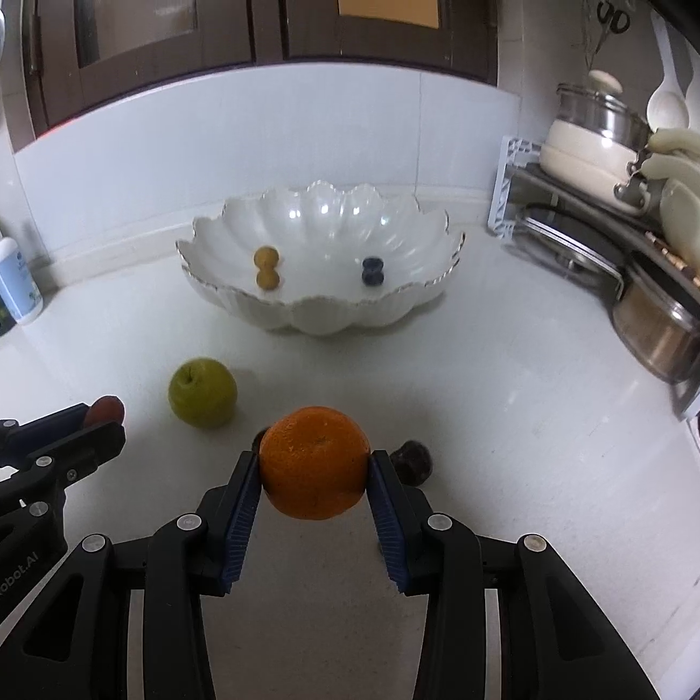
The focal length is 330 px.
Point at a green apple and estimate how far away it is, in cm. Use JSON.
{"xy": [202, 392], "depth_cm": 20.4}
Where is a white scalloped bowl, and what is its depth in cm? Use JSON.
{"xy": [309, 318], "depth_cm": 23.5}
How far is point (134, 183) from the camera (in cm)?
35.6
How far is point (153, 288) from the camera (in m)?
0.374
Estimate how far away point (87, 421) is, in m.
0.133
